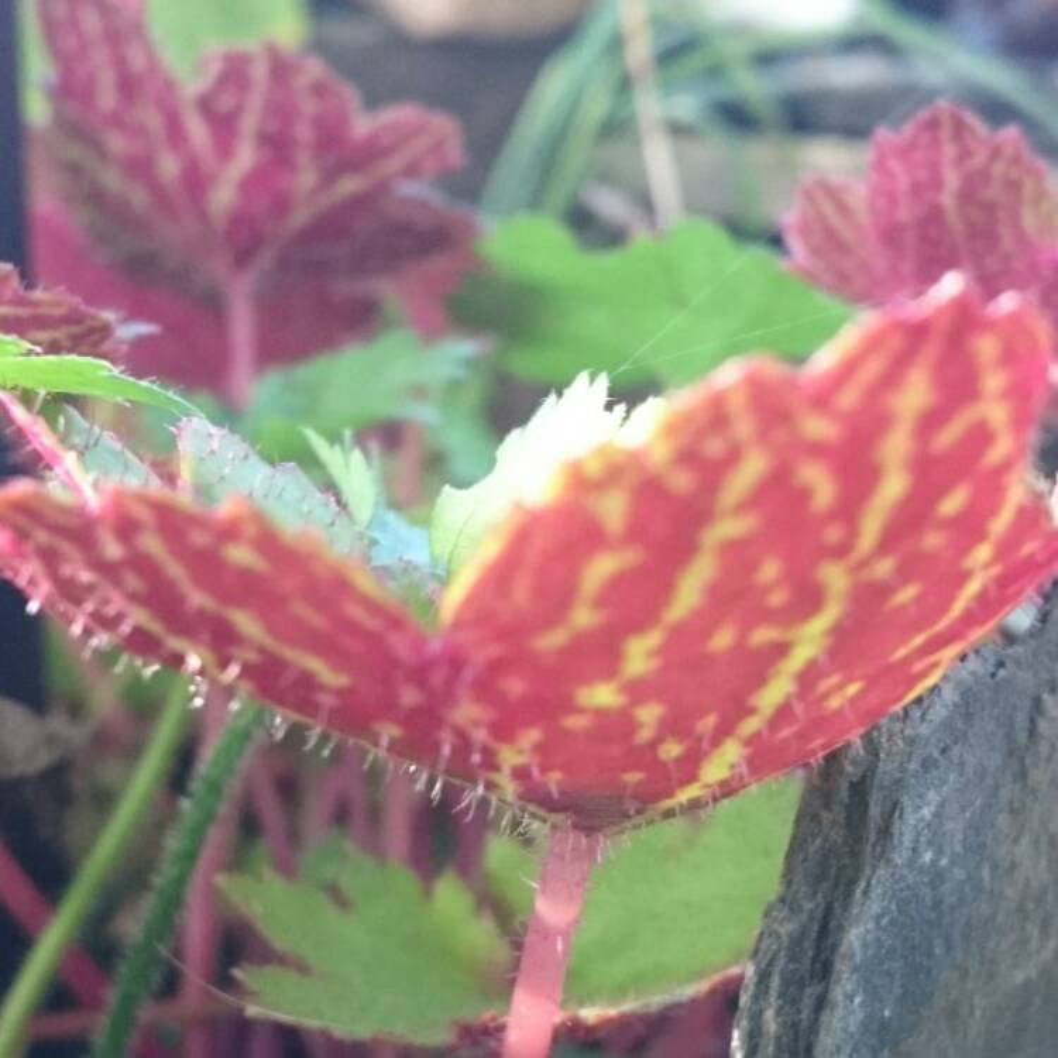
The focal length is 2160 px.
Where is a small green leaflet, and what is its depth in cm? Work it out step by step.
Position in the image: (639, 303)
Endpoints: (459, 298), (851, 312)
Size in the image = √((851 - 459)² + (312 - 298)²) = 392 px
Actual size ≈ 4.8 cm
Depth = focal length · actual size / size in the image = 2160 · 4.8 / 392 = 26.4 cm
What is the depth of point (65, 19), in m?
0.260
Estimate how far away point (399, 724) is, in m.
0.155
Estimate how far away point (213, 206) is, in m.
0.268
